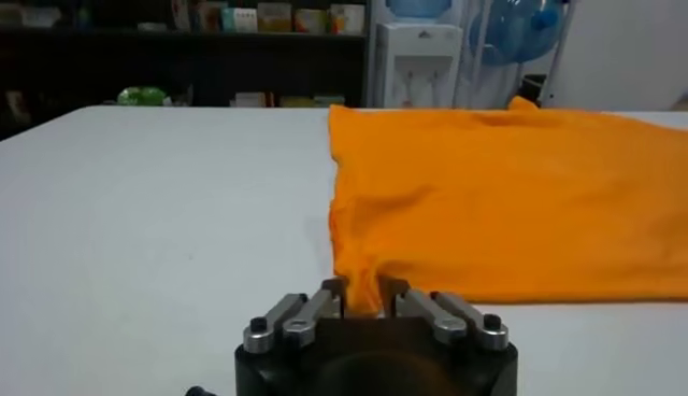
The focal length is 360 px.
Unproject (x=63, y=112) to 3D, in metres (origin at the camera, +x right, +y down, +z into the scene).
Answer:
(-1.279, -0.416, 1.602)

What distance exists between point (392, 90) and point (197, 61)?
37.05 inches

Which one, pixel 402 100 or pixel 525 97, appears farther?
pixel 525 97

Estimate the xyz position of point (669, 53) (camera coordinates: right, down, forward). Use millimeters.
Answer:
(1650, -762, 1790)

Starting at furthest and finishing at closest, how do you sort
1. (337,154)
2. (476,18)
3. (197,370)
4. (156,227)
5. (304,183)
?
(476,18)
(337,154)
(304,183)
(156,227)
(197,370)

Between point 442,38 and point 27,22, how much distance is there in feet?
5.557

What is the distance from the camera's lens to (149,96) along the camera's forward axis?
1.515m

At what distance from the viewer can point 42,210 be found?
320 mm

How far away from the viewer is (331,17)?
150.1 centimetres

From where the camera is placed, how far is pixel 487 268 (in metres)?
0.268

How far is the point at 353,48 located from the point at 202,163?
1431 mm

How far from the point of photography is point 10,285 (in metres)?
0.237

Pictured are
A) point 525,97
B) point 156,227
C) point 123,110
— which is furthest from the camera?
point 525,97

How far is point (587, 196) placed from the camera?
34.7 centimetres

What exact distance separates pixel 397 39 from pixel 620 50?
1.281m

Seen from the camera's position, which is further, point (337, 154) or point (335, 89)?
point (335, 89)

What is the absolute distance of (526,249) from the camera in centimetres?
27.3

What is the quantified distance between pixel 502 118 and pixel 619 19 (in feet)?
5.737

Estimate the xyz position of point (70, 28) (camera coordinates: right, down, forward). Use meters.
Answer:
(-1.083, -0.692, 1.391)

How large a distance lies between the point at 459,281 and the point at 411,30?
1.279 m

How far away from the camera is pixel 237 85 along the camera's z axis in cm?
172.4

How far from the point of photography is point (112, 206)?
330 millimetres

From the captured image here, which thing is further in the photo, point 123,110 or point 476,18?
point 476,18
